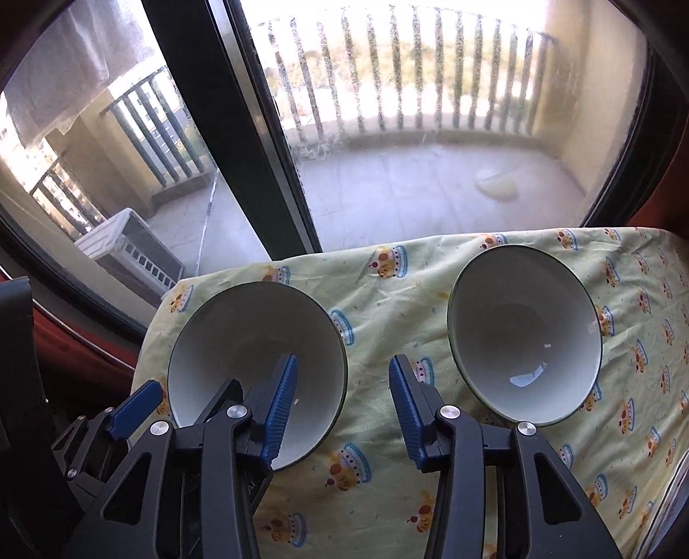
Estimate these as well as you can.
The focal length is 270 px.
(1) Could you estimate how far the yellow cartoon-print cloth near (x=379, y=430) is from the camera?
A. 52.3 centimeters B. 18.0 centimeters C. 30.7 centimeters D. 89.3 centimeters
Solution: B
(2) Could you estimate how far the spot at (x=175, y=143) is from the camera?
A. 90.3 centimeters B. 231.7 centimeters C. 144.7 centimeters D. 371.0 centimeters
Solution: C
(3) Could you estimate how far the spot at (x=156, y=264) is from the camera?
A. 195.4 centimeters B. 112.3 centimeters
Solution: B
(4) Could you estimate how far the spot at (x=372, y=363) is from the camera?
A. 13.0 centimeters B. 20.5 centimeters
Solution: B
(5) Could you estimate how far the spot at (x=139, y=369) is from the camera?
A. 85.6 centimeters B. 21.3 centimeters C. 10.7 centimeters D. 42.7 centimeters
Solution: B
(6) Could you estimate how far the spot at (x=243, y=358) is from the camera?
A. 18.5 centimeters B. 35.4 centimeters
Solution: A
